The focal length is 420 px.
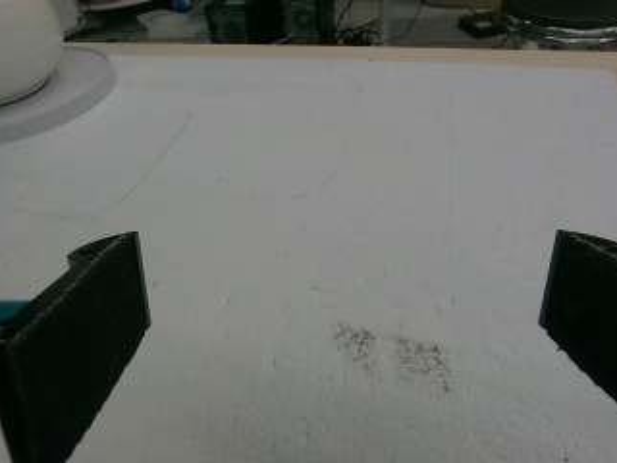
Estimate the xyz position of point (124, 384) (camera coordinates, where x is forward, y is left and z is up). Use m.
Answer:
(0.178, 0.080, -0.066)

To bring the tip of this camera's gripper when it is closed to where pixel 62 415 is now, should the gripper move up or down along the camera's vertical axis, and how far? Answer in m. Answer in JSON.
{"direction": "down", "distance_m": 0.019}

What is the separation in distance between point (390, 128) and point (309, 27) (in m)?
1.47

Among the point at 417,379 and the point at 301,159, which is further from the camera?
the point at 301,159

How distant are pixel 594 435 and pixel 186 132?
11.95 inches

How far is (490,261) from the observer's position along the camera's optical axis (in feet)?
0.71

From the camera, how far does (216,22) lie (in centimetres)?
150.9

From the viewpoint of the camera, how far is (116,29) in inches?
96.12

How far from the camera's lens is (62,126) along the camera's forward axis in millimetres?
346

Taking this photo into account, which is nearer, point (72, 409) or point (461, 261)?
point (72, 409)

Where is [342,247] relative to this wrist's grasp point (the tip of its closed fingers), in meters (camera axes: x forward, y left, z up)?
(0.115, -0.012, 0.000)

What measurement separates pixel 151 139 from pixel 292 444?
0.25m

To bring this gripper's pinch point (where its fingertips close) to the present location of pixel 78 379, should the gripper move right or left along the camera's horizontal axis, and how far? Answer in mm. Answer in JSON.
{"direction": "left", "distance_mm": 43}

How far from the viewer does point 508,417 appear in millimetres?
161

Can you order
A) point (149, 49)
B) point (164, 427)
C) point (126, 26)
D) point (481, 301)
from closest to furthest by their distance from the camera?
point (164, 427) → point (481, 301) → point (149, 49) → point (126, 26)

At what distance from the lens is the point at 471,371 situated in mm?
174

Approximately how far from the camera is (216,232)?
0.795ft

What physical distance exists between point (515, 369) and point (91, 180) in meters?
0.28

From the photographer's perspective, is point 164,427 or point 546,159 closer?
point 164,427

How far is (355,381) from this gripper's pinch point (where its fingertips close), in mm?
82

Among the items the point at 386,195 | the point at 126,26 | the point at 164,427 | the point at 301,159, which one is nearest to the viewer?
the point at 164,427

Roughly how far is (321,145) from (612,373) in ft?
0.79

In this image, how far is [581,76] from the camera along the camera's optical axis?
34.6 centimetres

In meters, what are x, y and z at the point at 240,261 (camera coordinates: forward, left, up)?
(0.225, 0.037, -0.016)

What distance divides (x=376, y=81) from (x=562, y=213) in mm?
188

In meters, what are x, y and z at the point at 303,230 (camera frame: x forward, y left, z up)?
(0.238, 0.003, 0.001)

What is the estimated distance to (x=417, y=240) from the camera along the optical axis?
22.8 centimetres
